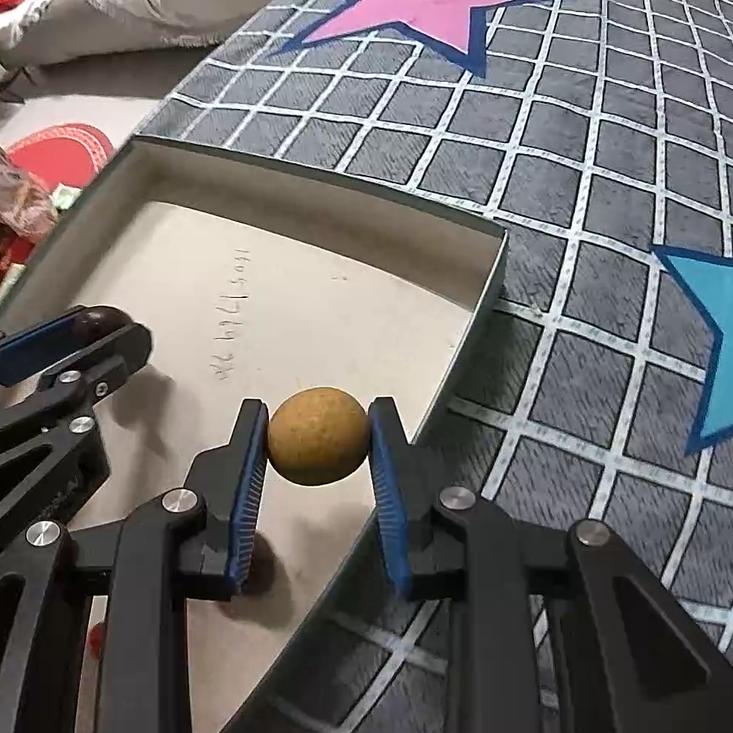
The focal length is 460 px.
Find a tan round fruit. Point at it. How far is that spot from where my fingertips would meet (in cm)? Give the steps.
Where the fingertips would meet: pixel (318, 426), depth ≈ 12.9 cm
Tan round fruit: pixel (317, 436), depth ≈ 10.3 cm
Ahead = object depth − fingertip depth = 10.3 − 12.9 = -2.6 cm
Right of the fingertips ≈ -0.1 cm
Down from the fingertips ≈ -0.5 cm
Distance = √(ahead² + right² + down²) = √((-2.6)² + (-0.1)² + (-0.5)²) = 2.6 cm
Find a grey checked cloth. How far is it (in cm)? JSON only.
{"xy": [588, 126], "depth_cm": 19.5}
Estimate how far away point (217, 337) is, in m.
0.191
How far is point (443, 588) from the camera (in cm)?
6.1
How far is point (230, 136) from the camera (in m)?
0.262
